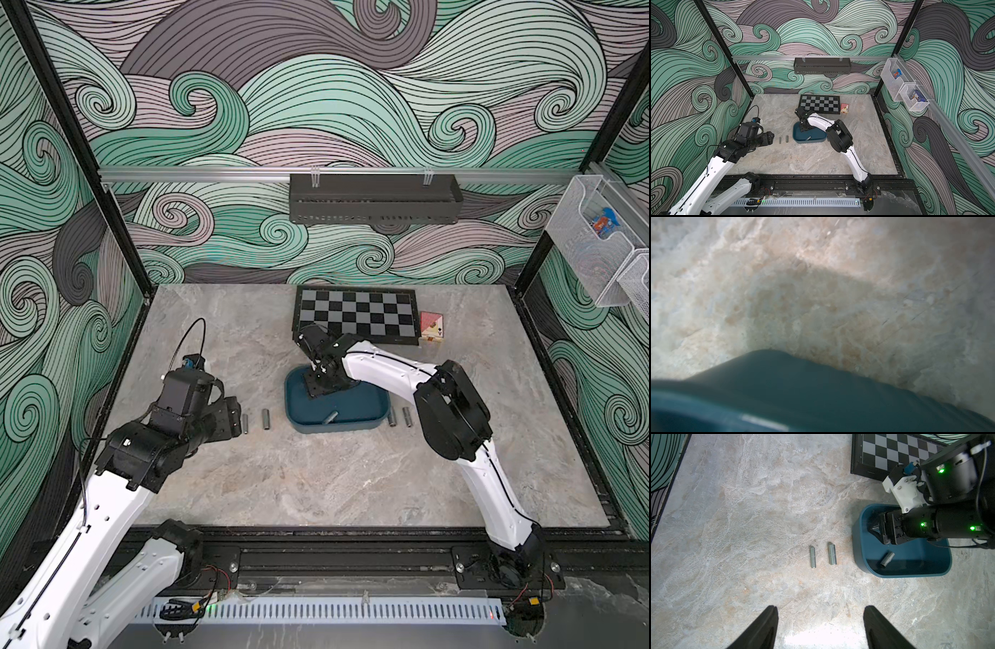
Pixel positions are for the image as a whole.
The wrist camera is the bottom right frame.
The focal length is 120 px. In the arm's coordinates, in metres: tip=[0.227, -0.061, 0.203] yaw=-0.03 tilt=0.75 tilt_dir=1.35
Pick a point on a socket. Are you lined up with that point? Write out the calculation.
Socket: pixel (887, 559)
Spot straight below the gripper: (806, 589)
Error right in the image ≈ 0.212 m
Error up in the image ≈ 0.066 m
Image right, in the arm's axes = (cos(yaw), sin(yaw)) = (cos(-0.03), sin(-0.03)) = (1.000, -0.030)
Image up, in the arm's axes = (-sin(yaw), cos(yaw)) = (0.030, 1.000)
Move = error right × image right + error up × image up = 0.212 × (1.000, -0.030) + 0.066 × (0.030, 1.000) = (0.214, 0.060) m
New position = tip + move = (0.227, -0.061) + (0.214, 0.060) = (0.441, -0.001) m
Distance to move = √(0.214² + 0.060²) = 0.222 m
Lined up (within 0.02 m)? 0.222 ≥ 0.02, so no
